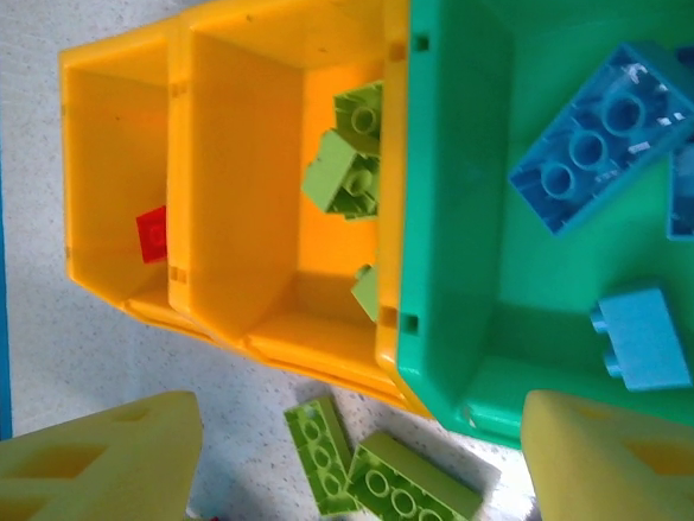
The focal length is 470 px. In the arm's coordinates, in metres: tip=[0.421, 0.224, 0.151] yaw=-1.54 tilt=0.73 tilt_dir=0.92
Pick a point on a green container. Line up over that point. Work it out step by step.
Green container: pixel (513, 27)
Going straight down, the gripper lands at: (532, 312)
Gap right in the picture ≈ -0.002 m
Gap up in the picture ≈ 0.119 m
Picture right, in the arm's axes = (cos(yaw), sin(yaw)) = (cos(-1.54), sin(-1.54)) = (0.031, -1.000)
Picture up, in the arm's axes = (-sin(yaw), cos(yaw)) = (1.000, 0.031)
Move = gap right × picture right + gap up × picture up = -0.002 × (0.031, -1.000) + 0.119 × (1.000, 0.031) = (0.119, 0.006) m
New position = tip + move = (0.421, 0.224) + (0.119, 0.006) = (0.540, 0.230) m
Distance to move = √(0.119² + 0.006²) = 0.119 m
Lined up to begin with (within 0.02 m)? 0.119 ≥ 0.02, so no
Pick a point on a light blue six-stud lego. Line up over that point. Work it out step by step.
Light blue six-stud lego: pixel (642, 102)
Going straight down, the gripper lands at: (532, 312)
Gap right in the picture ≈ 0.044 m
Gap up in the picture ≈ 0.075 m
Picture right, in the arm's axes = (cos(yaw), sin(yaw)) = (cos(-1.54), sin(-1.54)) = (0.031, -1.000)
Picture up, in the arm's axes = (-sin(yaw), cos(yaw)) = (1.000, 0.031)
Move = gap right × picture right + gap up × picture up = 0.044 × (0.031, -1.000) + 0.075 × (1.000, 0.031) = (0.076, -0.042) m
New position = tip + move = (0.421, 0.224) + (0.076, -0.042) = (0.497, 0.182) m
Distance to move = √(0.076² + (-0.042)²) = 0.087 m
Lined up to begin with (within 0.02 m)? 0.087 ≥ 0.02, so no
